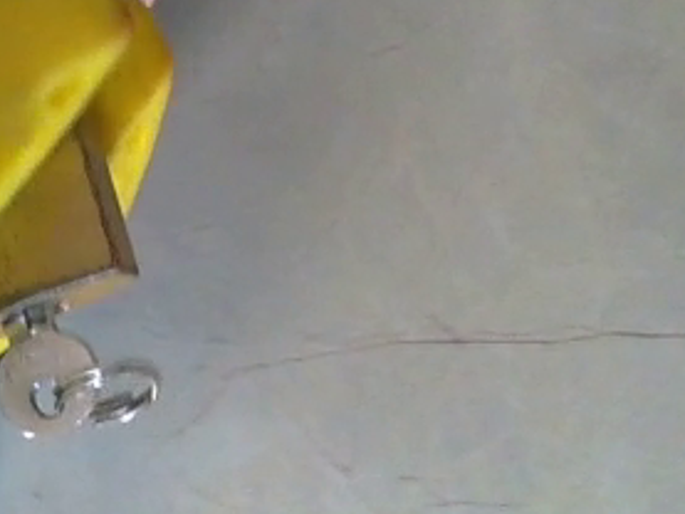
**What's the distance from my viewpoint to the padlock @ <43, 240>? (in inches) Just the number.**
4.9

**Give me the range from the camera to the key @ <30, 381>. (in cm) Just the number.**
12.8

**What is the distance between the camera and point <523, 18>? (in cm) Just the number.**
15.9

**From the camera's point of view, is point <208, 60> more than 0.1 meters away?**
yes

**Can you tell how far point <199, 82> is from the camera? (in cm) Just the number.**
22.1

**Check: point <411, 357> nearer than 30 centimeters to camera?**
yes

